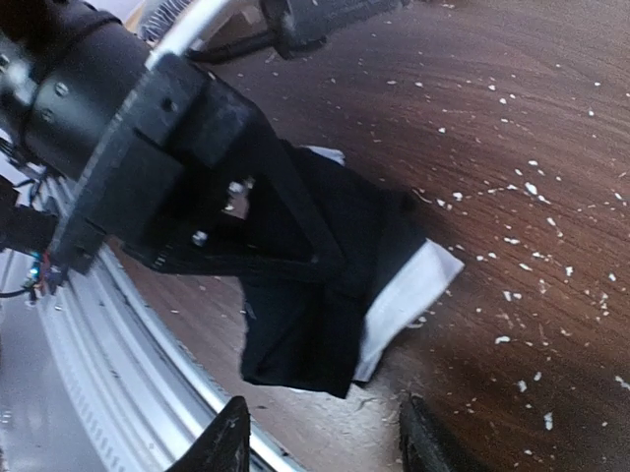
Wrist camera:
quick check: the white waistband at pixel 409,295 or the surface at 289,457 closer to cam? the white waistband at pixel 409,295
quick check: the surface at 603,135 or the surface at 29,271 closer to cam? the surface at 603,135
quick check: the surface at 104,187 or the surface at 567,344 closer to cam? the surface at 104,187
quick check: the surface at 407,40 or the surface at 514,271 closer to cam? the surface at 514,271
